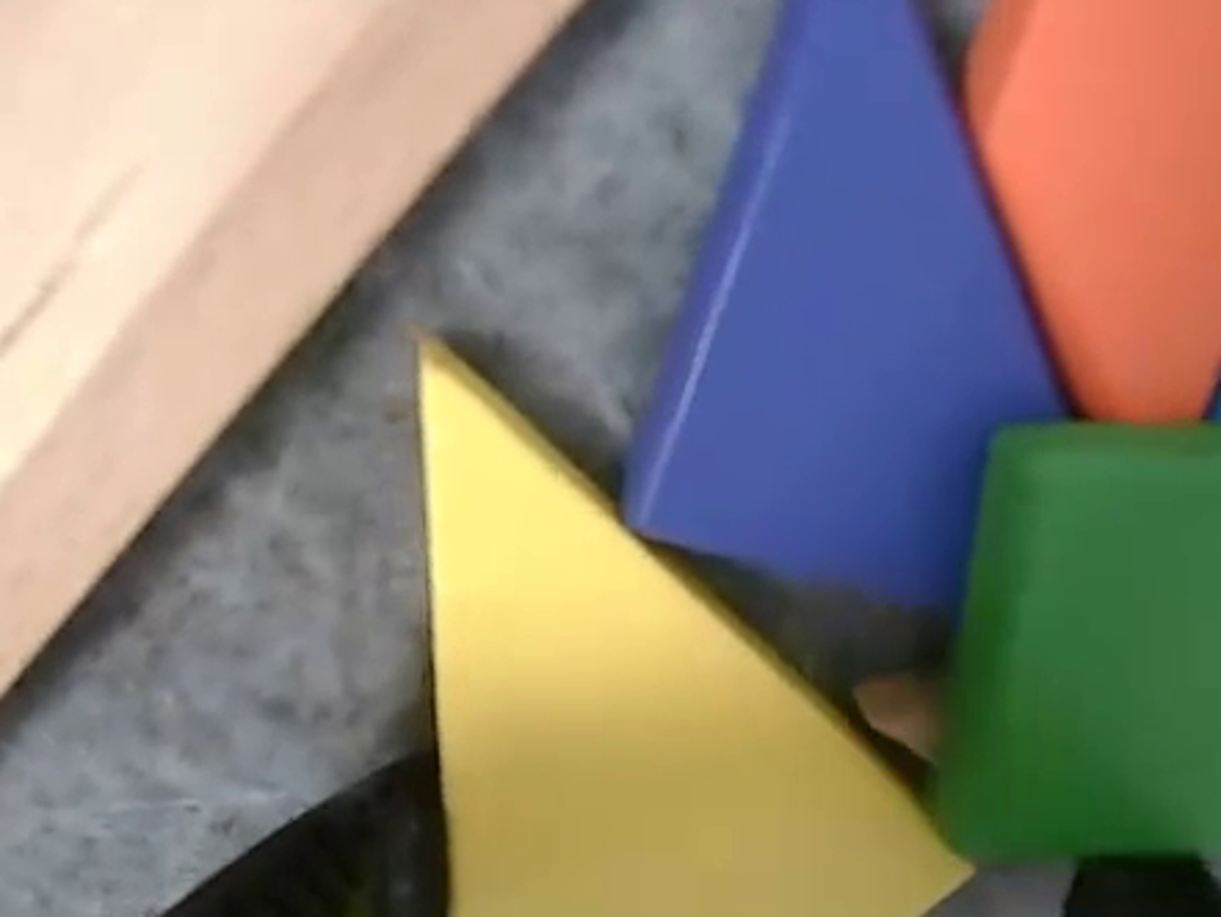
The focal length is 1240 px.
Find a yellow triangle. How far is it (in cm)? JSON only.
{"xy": [683, 846], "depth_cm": 11.2}
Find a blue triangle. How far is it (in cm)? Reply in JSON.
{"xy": [854, 349], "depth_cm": 9.4}
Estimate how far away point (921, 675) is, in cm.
11.6
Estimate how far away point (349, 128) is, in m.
0.086
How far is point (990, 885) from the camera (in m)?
0.126
